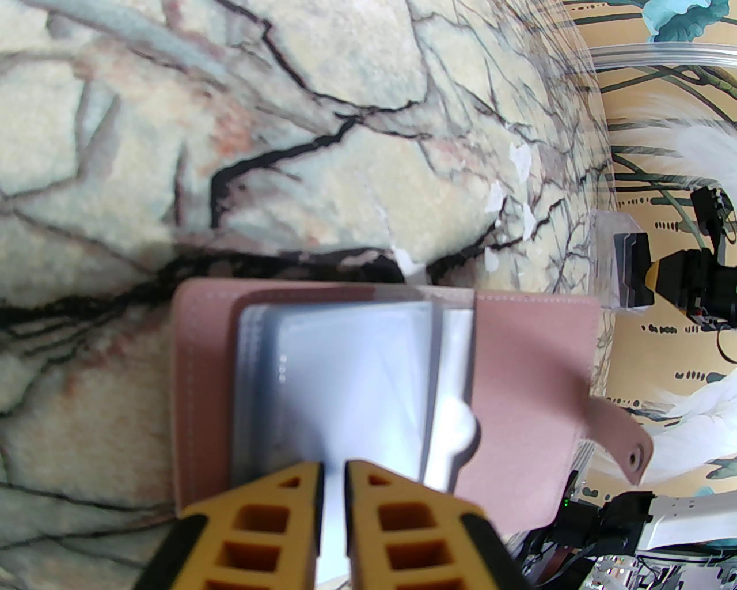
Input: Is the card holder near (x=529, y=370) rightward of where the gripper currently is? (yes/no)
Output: yes
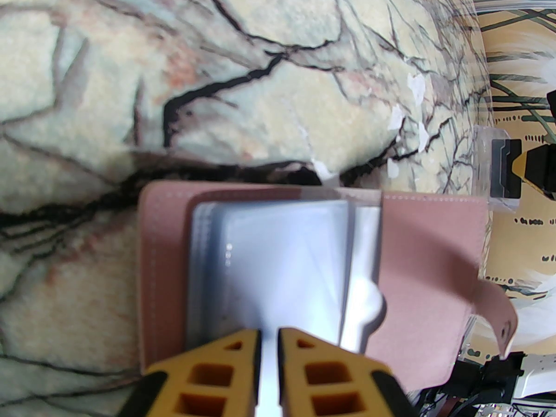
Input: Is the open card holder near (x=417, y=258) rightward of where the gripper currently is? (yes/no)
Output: yes
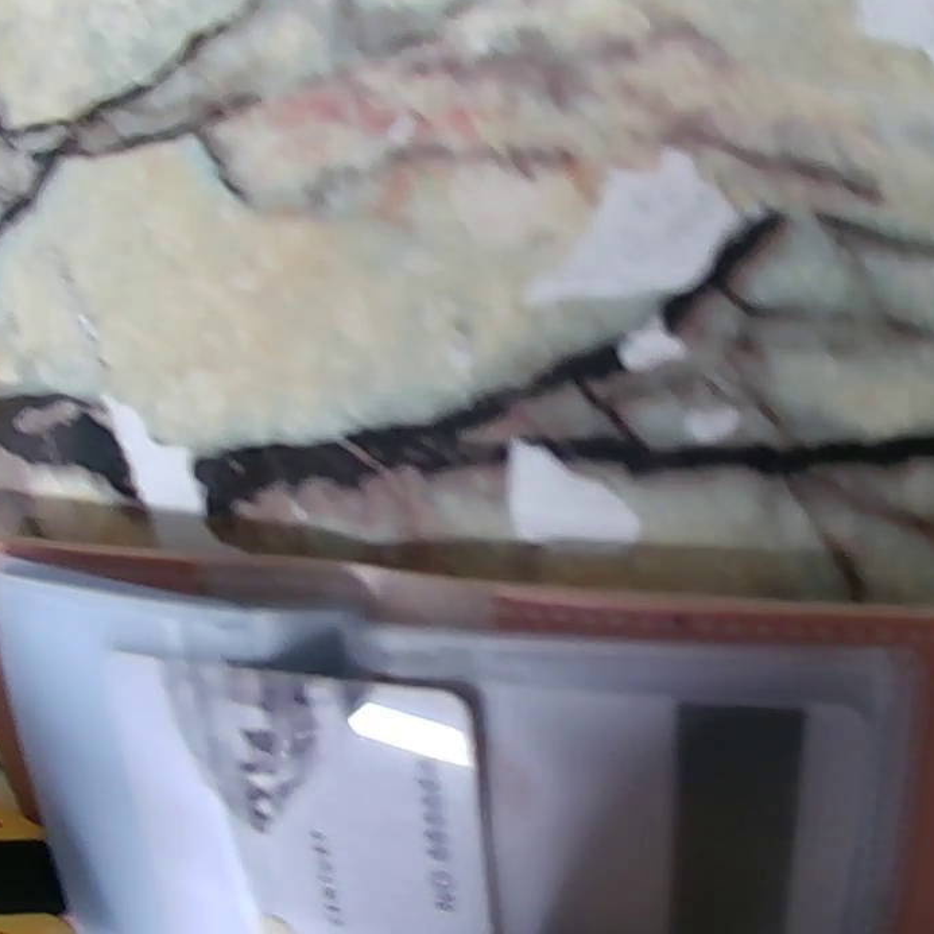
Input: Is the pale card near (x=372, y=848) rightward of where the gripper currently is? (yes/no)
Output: no
